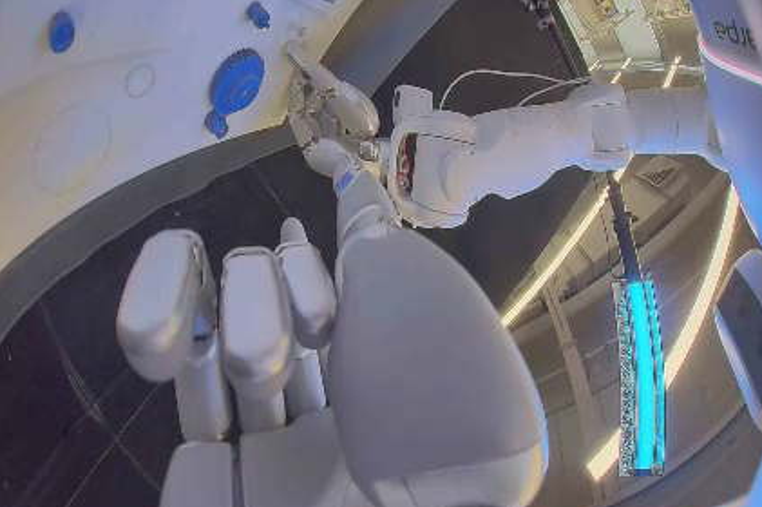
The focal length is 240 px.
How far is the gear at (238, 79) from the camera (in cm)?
19.9
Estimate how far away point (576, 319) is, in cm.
215.7
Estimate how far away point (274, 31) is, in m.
0.20
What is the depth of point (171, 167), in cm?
21.1
